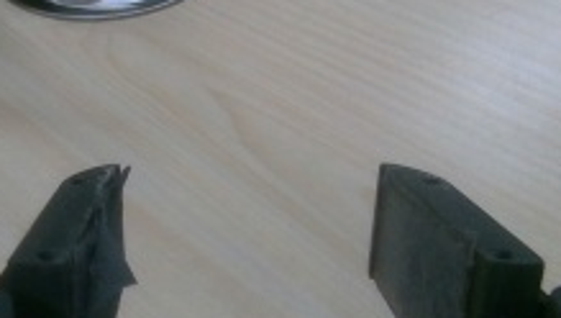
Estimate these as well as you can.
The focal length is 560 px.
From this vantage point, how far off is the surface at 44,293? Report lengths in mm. 67 mm
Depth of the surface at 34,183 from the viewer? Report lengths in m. 0.224 m
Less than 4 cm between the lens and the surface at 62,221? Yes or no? no
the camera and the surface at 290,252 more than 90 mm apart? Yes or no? yes
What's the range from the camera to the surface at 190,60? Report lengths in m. 0.281 m
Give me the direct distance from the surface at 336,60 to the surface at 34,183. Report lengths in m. 0.158 m
